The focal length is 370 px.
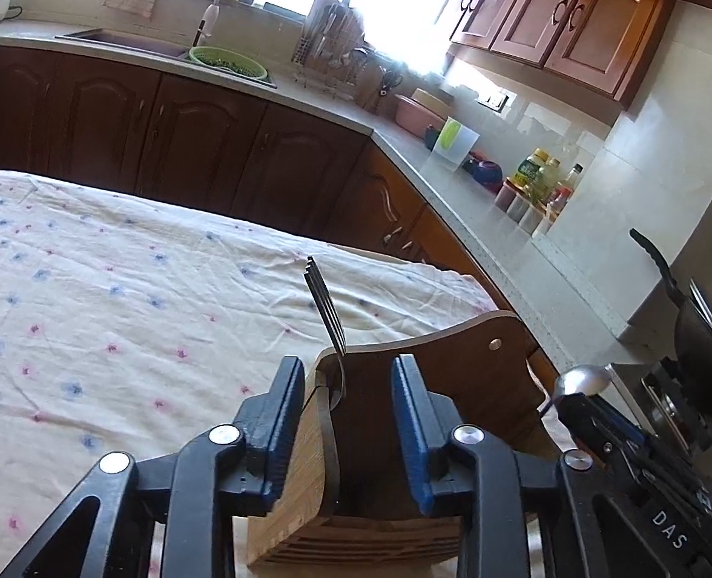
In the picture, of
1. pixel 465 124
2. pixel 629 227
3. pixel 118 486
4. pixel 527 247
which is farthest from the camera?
pixel 465 124

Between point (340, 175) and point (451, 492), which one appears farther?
point (340, 175)

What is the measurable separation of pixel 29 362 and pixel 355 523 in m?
0.248

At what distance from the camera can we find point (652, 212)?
2.060 ft

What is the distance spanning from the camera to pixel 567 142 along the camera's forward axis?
1.087m

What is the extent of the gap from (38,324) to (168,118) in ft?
3.226

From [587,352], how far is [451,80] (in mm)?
1718

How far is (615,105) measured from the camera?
717 mm

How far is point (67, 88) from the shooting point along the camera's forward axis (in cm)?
76.5

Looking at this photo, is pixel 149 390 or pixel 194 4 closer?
pixel 149 390

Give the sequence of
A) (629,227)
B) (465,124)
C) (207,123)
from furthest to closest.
1. (465,124)
2. (207,123)
3. (629,227)

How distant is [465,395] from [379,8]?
6.381 feet

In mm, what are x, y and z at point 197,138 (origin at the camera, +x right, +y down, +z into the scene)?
(-499, -471, 1039)

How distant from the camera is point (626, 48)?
61.2 cm

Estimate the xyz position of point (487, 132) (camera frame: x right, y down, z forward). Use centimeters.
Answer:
(57.8, -67.4, 146.2)

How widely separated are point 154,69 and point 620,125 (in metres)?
1.296

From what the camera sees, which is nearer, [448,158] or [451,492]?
[451,492]

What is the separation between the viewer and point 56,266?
264 millimetres

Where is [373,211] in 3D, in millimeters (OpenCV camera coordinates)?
(51, -228, 1088)

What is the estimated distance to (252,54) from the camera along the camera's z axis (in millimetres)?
1311

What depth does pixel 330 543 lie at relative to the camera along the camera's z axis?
0.445ft

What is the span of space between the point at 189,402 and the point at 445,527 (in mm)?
197

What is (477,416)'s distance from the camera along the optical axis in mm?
185
